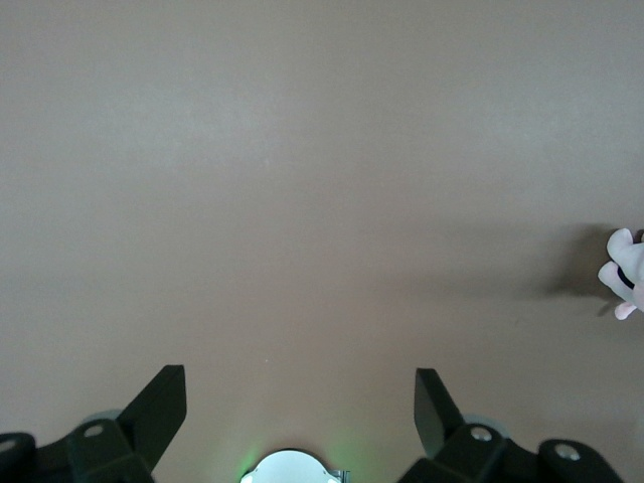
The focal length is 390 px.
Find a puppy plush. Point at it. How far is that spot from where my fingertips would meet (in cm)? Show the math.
Where the fingertips would meet: pixel (300, 393), depth ≈ 16.4 cm
Puppy plush: pixel (622, 274), depth ≈ 58.4 cm
Forward = object depth - fingertip depth = 58.4 - 16.4 = 42.0 cm
Right of the fingertips ≈ 46.0 cm
Down from the fingertips ≈ -1.9 cm
Total distance = sqrt(forward^2 + right^2 + down^2) = sqrt(42.0^2 + 46.0^2 + (-1.9)^2) = 62.3 cm
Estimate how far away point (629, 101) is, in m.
0.56
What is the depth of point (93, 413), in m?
0.70
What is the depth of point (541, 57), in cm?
55.3
